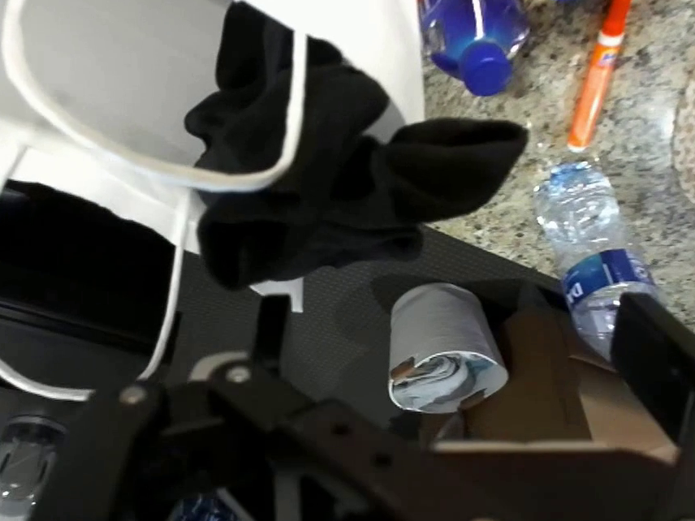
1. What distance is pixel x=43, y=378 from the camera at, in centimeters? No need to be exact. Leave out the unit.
120
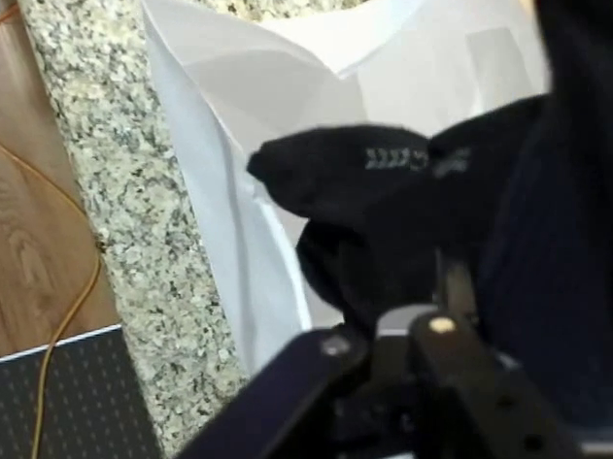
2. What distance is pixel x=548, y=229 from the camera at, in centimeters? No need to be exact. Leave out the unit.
14
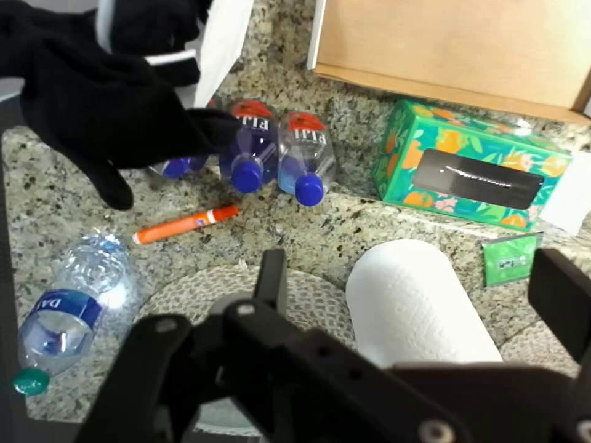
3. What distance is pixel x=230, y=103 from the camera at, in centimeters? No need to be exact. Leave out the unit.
60
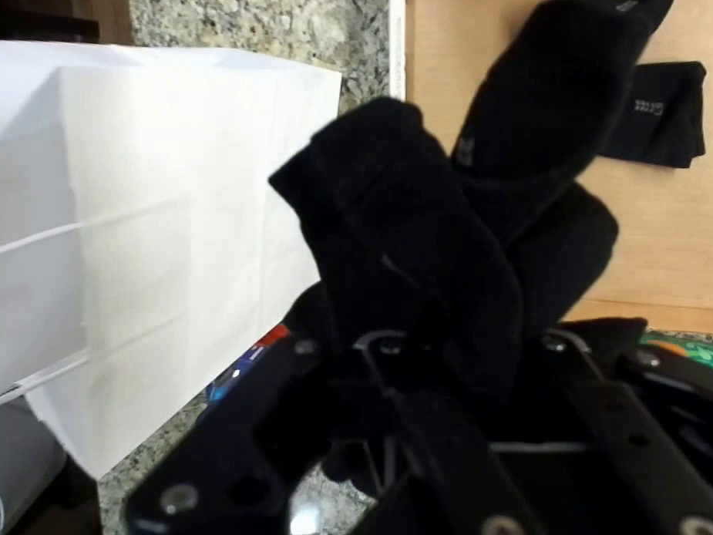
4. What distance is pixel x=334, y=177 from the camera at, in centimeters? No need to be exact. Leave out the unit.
13
